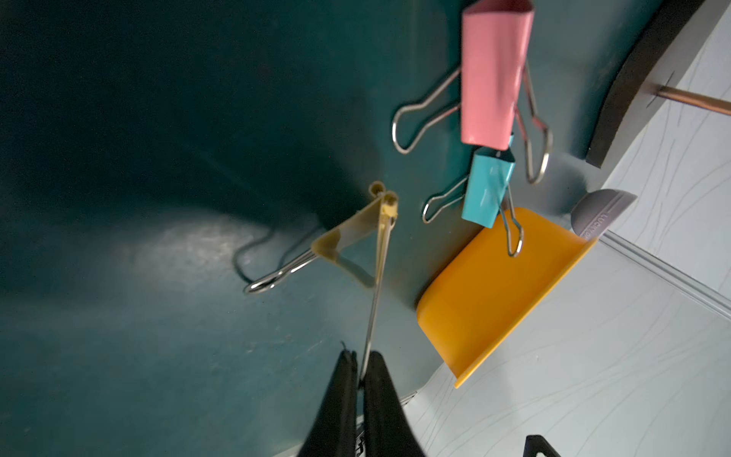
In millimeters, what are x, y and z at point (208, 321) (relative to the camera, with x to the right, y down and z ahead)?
(-57, 35, 95)

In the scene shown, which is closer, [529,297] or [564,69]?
[564,69]

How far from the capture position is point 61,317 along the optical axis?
2.54 inches

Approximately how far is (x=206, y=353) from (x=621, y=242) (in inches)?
38.66

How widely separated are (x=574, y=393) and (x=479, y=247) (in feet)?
2.453

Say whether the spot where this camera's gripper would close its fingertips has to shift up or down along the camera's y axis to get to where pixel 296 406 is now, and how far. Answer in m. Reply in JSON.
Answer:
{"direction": "down", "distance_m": 0.089}

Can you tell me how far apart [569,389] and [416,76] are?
903mm

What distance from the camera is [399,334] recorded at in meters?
0.265

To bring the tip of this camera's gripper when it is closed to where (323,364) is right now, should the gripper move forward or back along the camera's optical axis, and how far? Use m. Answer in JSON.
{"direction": "forward", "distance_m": 0.091}

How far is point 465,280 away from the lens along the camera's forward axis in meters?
0.207

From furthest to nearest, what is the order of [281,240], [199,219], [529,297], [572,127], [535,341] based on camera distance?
[535,341]
[572,127]
[529,297]
[281,240]
[199,219]

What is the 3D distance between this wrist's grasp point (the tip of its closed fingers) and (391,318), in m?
0.129

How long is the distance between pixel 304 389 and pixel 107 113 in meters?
0.202

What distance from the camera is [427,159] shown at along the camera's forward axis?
0.117 meters

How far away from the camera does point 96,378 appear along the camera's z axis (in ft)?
0.265

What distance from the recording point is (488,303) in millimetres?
190

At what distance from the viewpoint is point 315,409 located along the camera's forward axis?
0.241 meters

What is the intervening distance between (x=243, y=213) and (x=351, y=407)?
0.062 metres

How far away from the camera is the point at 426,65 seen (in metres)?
0.086

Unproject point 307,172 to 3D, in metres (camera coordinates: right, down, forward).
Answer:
(-0.017, -0.015, 0.082)

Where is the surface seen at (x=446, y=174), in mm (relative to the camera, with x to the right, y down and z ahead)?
(45, -23, 135)

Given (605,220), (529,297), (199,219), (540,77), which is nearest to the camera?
(199,219)

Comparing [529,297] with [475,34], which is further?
[529,297]

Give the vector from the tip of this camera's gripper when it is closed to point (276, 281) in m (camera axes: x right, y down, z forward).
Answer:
(-0.035, -0.028, 0.009)

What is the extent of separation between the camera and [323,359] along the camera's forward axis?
181 mm

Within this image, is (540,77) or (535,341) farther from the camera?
(535,341)

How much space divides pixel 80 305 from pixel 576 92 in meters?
0.263
